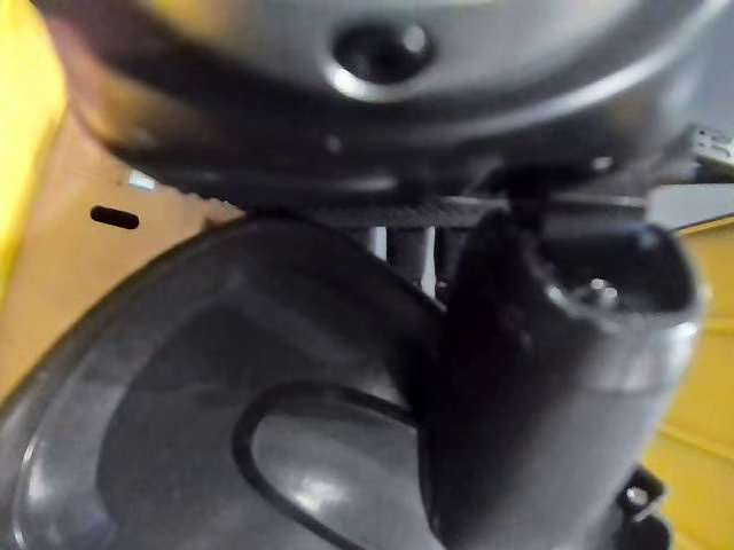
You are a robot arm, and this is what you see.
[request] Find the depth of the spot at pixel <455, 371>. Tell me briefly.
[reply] Looks like 5.2 cm.
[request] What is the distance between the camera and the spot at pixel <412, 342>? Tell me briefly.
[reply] Estimated at 6.8 cm.
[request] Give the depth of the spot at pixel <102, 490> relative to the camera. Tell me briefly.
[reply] The camera is 6.6 cm from the spot at pixel <102, 490>.
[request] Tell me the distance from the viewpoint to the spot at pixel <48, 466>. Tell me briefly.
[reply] 6.0 cm.
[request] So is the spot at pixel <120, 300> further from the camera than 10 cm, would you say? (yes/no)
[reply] no
